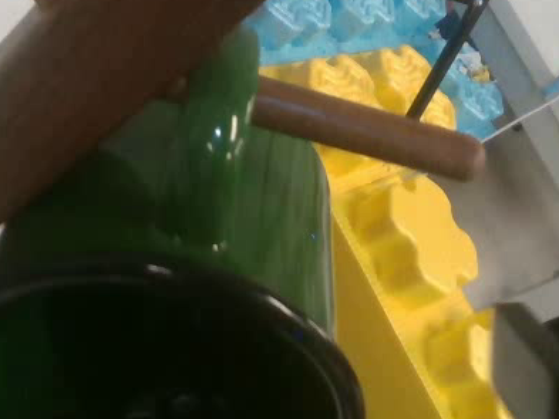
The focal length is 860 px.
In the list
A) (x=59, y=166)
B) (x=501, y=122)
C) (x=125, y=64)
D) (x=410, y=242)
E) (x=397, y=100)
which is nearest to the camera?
(x=125, y=64)

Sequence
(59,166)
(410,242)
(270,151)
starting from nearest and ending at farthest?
(59,166) < (270,151) < (410,242)

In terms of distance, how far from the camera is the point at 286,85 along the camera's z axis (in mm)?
167

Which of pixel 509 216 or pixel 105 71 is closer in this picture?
pixel 105 71

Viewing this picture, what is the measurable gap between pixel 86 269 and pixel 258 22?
0.858 m

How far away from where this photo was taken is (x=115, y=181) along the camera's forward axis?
0.174m

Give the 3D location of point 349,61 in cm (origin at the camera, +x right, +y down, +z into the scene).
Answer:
(8.2, -17.5, 102.5)

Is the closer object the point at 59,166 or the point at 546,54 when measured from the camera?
the point at 59,166

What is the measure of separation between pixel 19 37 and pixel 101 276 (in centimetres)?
4.8

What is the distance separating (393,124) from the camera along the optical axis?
0.168 meters

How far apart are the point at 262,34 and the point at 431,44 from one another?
1.338ft

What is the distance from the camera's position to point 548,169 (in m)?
1.448

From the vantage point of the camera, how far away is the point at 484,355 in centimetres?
91.4

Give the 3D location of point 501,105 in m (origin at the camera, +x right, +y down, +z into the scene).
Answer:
(0.331, -0.156, 1.326)

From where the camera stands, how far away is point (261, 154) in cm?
19.3

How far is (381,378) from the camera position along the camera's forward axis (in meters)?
0.927

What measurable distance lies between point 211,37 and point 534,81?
4.424 feet

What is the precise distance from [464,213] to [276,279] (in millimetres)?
2357

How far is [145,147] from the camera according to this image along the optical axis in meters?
0.176

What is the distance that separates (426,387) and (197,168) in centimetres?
78.6

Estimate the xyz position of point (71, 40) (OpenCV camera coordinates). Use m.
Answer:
(-0.037, -0.030, 0.150)

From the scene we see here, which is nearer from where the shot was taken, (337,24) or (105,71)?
(105,71)

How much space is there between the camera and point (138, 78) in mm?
153
